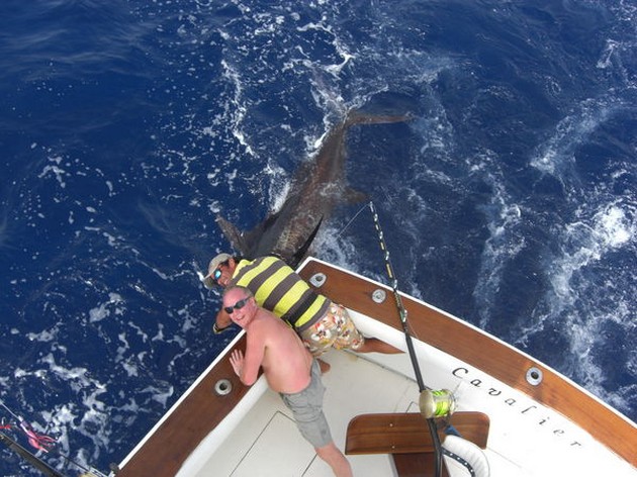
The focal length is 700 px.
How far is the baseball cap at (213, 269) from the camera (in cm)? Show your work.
Edge pixels: (227, 253), (206, 288)
Physical size ~ 26.6 cm
Size in the image = sqrt((227 - 206)**2 + (288 - 253)**2) = 41 px
Depth = focal length * physical size / size in the image = 700 * 26.6 / 41 = 454.1 cm
